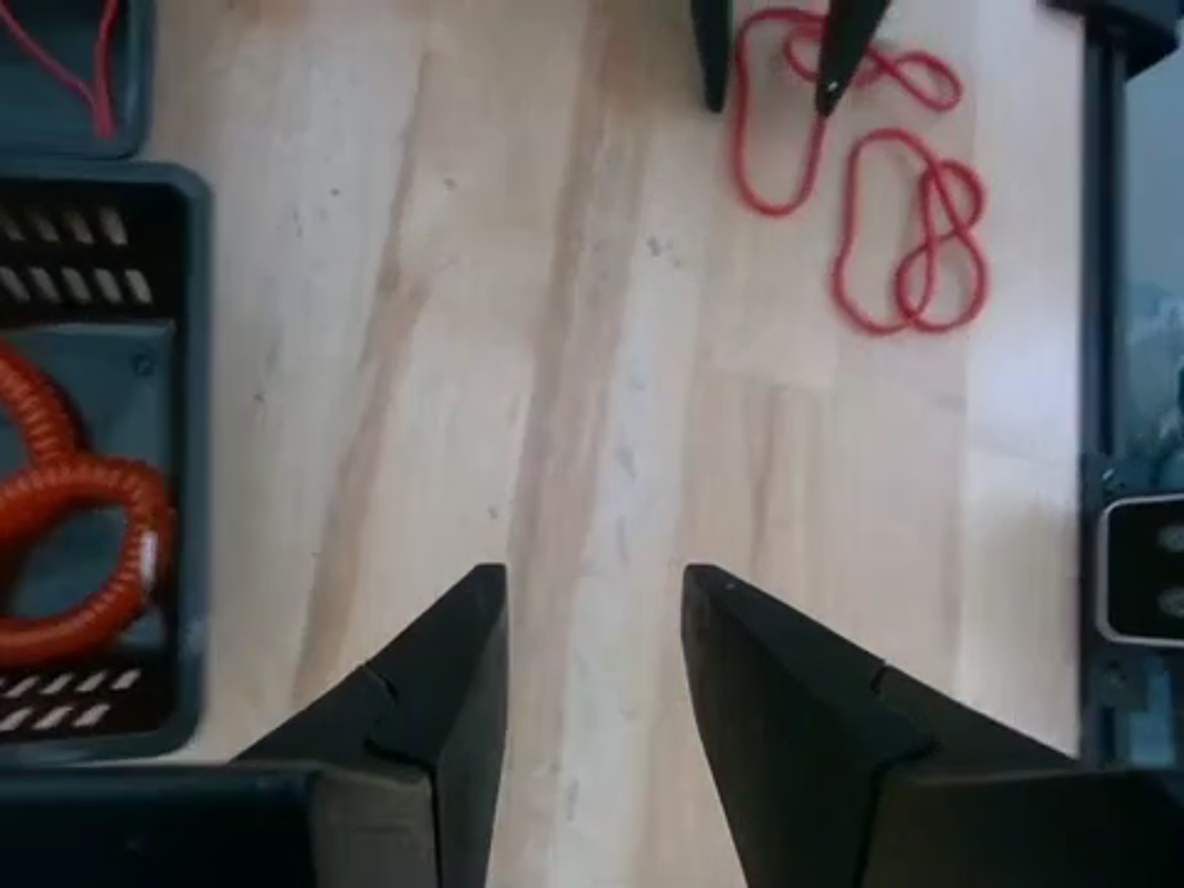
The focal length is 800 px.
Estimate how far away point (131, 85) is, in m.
0.159
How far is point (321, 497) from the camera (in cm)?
20.6
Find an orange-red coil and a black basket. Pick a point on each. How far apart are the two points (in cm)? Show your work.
Orange-red coil: pixel (23, 504), depth ≈ 17.4 cm
Black basket: pixel (55, 247), depth ≈ 17.4 cm
Gap across the image ≈ 5.7 cm
Depth gap = 17.4 - 17.4 = 0.0 cm
Distance = √(gap across the image² + depth gap²) = √(5.7² + 0.0²) = 5.7 cm
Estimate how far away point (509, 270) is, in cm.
22.8
